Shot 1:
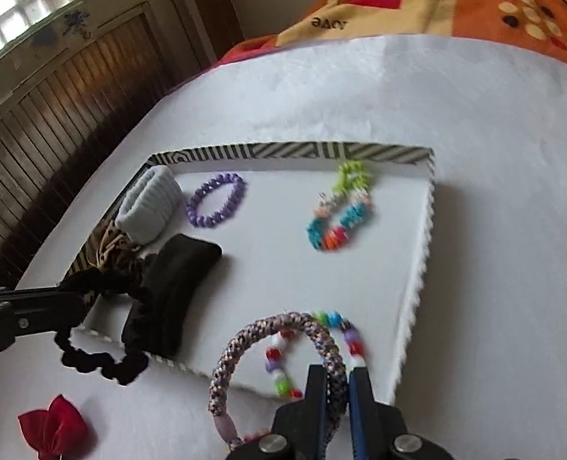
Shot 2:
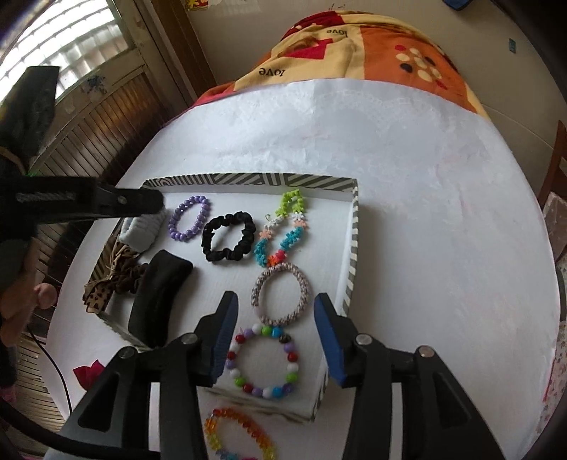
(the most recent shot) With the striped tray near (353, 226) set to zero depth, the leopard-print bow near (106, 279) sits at 3.9 cm.
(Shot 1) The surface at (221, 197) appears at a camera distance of 35.4 cm.
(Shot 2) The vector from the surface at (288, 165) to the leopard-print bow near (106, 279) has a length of 29.9 cm.
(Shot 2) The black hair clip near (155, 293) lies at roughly 20.1 cm from the camera.
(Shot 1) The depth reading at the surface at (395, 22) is 39.9 cm.
